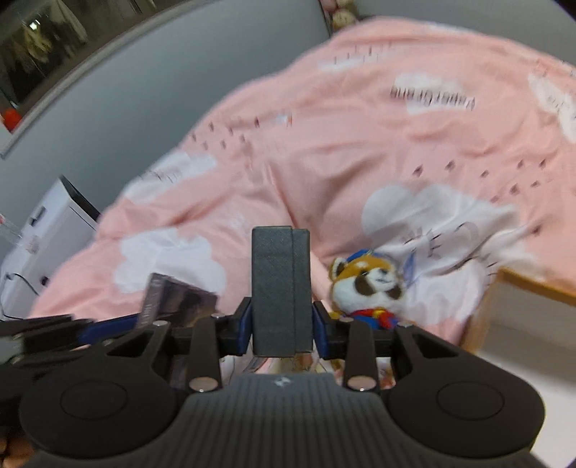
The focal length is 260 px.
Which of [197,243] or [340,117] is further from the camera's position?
[340,117]

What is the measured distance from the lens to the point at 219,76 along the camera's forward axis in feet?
3.99

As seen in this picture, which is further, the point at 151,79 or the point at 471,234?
the point at 151,79

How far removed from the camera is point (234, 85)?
50.96 inches

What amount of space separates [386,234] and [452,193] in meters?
0.09

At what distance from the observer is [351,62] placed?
584 mm

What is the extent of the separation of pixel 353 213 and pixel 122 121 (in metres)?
1.22

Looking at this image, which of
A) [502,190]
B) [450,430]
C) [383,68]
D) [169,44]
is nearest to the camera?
[450,430]

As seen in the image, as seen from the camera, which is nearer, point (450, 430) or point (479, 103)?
point (450, 430)

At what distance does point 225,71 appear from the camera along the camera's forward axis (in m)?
1.22

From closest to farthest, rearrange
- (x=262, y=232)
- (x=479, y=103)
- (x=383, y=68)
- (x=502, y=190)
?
1. (x=262, y=232)
2. (x=502, y=190)
3. (x=479, y=103)
4. (x=383, y=68)

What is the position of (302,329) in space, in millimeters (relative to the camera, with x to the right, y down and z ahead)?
(9, 39, 118)

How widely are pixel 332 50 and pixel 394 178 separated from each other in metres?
0.71

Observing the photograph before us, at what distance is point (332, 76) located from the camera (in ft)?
1.75

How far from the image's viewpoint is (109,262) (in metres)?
0.25

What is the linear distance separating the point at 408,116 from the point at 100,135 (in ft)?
4.07

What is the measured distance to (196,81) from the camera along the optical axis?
115.6 centimetres

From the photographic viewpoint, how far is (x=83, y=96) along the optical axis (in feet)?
2.74

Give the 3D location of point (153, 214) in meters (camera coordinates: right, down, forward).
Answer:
(-0.171, -0.039, 0.330)

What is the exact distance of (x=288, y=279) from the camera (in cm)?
12.2

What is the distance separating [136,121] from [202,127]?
0.79m

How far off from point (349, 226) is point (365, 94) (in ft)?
1.10

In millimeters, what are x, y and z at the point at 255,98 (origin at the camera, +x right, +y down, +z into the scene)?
(-64, -343, 576)
